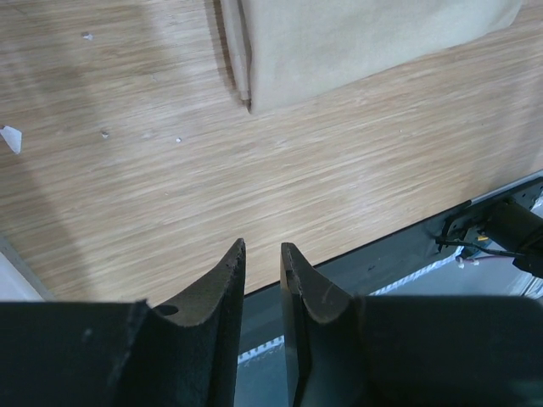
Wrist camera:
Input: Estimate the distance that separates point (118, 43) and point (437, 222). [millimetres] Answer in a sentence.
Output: distance from point (118, 43) to point (437, 222) is roughly 420 mm
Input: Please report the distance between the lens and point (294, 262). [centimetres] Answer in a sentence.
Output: The range from the camera to point (294, 262) is 11.3 cm.
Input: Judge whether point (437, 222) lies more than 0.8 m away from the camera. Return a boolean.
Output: false
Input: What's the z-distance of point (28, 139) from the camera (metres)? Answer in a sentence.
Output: The camera sees point (28, 139) at a depth of 0.186 m.
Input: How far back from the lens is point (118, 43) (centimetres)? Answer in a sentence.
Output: The distance from the camera to point (118, 43) is 17.8 cm.
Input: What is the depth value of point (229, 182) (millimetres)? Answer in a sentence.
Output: The range from the camera to point (229, 182) is 264 mm.
